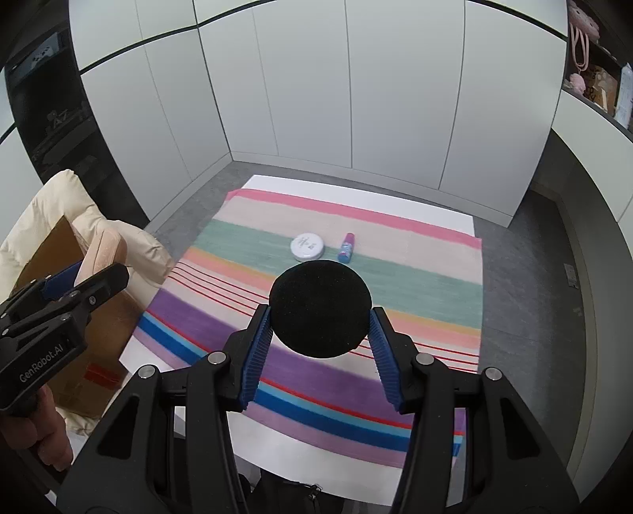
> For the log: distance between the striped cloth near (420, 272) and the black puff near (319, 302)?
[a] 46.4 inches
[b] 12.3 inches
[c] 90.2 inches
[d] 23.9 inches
[b] 12.3 inches
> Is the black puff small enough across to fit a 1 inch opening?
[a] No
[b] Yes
[a] No
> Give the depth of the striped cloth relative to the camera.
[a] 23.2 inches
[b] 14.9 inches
[b] 14.9 inches
